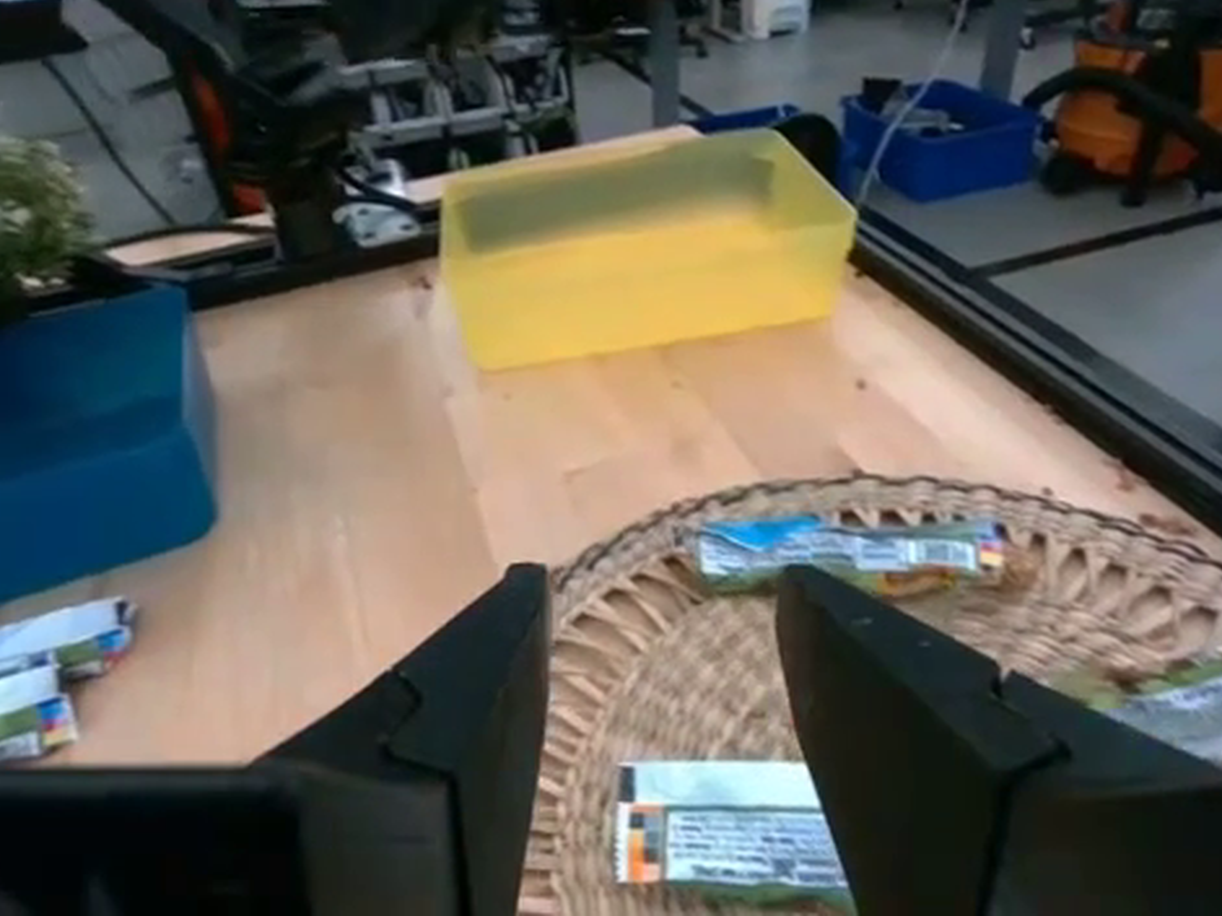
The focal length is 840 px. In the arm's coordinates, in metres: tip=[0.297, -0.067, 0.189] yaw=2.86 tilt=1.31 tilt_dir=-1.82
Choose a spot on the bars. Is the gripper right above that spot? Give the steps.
Bars: at (841, 548)
Where the gripper would land: below the image
Offset right in the image: about 0.073 m
Offset up in the image: about 0.170 m
Image right, in the arm's axes = (cos(yaw), sin(yaw)) = (cos(2.86), sin(2.86)) = (-0.961, 0.278)
Image up, in the arm's axes = (-sin(yaw), cos(yaw)) = (-0.278, -0.961)
Move = offset right * image right + offset up * image up = 0.073 * (-0.961, 0.278) + 0.170 * (-0.278, -0.961) = (-0.117, -0.143) m
Target = tip + move = (0.297, -0.067) + (-0.117, -0.143) = (0.180, -0.210) m
Length of the move = sqrt((-0.117)^2 + (-0.143)^2) = 0.185 m
Lined up (within 0.02 m)? 0.185 >= 0.02, so no
